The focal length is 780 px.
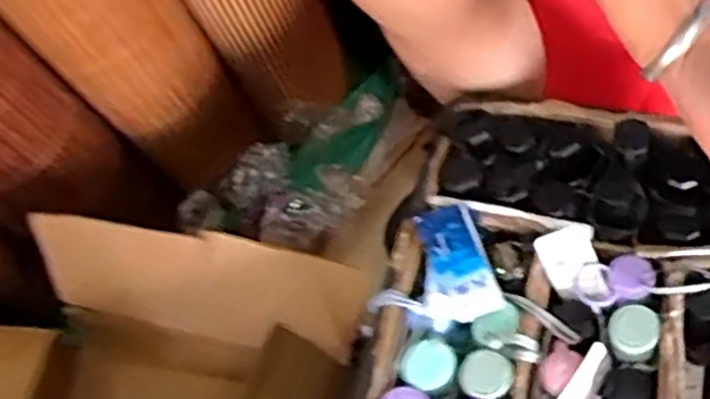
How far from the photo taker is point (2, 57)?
769 mm

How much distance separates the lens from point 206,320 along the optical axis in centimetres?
76.8

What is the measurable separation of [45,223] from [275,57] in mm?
341

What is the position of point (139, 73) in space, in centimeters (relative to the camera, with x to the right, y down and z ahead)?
(-19.4, -11.6, 84.3)

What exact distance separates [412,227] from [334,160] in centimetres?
37.0

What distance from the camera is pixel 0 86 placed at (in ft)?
2.54

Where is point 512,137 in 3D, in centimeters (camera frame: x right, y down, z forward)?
(14.1, -5.4, 68.7)

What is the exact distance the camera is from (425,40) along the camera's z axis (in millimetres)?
655

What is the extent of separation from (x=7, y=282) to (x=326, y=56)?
16.78 inches

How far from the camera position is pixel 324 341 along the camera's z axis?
77.7 cm

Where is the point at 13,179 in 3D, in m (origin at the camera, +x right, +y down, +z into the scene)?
(-0.292, -0.012, 0.802)

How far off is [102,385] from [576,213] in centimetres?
54.3

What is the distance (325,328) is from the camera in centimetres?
77.6

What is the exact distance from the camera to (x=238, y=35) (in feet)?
3.03

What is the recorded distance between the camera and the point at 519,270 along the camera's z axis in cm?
62.9

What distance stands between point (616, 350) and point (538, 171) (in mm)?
178

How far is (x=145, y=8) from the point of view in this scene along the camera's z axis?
82.6 centimetres
